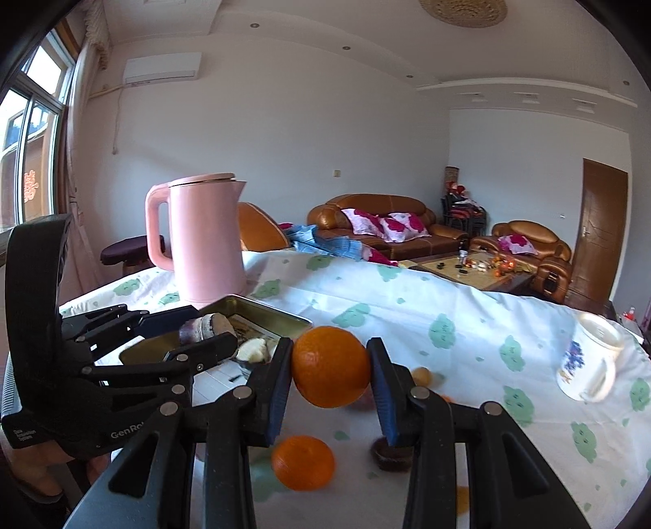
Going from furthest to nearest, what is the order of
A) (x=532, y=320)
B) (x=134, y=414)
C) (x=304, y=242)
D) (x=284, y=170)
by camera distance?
1. (x=284, y=170)
2. (x=304, y=242)
3. (x=532, y=320)
4. (x=134, y=414)

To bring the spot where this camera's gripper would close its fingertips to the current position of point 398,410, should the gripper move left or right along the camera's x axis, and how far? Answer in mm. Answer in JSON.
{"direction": "right", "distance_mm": 21}

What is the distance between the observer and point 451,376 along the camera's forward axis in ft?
0.864

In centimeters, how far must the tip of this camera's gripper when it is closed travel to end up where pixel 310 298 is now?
30.9

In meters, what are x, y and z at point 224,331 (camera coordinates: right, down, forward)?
(-0.076, 0.038, 0.171)

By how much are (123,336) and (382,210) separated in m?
3.109

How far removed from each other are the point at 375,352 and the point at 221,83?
2.843m

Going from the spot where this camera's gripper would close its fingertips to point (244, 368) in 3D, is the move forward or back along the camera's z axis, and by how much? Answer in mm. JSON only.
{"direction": "forward", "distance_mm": 110}

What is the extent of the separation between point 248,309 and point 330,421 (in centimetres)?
20.2

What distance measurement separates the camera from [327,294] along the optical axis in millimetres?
435

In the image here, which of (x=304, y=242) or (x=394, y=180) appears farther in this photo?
(x=394, y=180)

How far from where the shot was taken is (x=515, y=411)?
0.192 m

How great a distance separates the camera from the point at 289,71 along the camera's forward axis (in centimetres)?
206.7

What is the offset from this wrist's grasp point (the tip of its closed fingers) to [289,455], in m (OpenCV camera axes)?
(-0.029, 0.087, 0.014)

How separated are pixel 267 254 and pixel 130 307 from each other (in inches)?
12.39

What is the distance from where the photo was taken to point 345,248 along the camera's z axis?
1.639 m

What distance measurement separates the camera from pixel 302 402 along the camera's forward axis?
23.2cm

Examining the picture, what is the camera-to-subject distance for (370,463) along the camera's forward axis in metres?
0.166

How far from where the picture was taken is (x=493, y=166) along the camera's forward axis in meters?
3.206

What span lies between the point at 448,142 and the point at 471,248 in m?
2.329

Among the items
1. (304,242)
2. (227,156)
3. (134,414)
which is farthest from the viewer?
(227,156)

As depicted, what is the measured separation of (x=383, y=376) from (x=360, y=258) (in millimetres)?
1552

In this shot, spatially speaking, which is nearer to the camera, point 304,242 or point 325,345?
point 325,345

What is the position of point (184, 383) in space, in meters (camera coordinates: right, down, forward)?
(-0.075, 0.054, 0.107)

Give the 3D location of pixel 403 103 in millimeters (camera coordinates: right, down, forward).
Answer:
(1161, -2712, 3006)

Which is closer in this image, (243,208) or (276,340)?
(276,340)

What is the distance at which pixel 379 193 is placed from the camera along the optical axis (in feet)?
10.691
